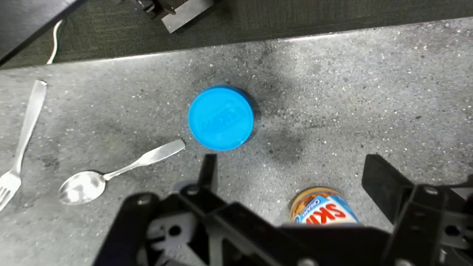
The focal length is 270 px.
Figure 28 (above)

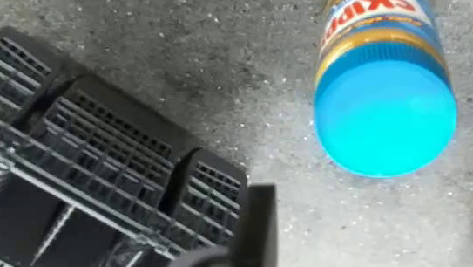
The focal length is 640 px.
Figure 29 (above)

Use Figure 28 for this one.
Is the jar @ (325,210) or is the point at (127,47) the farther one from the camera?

point at (127,47)

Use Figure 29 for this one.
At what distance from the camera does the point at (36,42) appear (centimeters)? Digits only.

46.9

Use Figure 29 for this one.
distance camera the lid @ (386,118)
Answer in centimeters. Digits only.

30.9

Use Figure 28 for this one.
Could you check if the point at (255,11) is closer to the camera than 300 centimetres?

Yes

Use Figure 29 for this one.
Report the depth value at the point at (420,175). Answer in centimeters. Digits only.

47.8

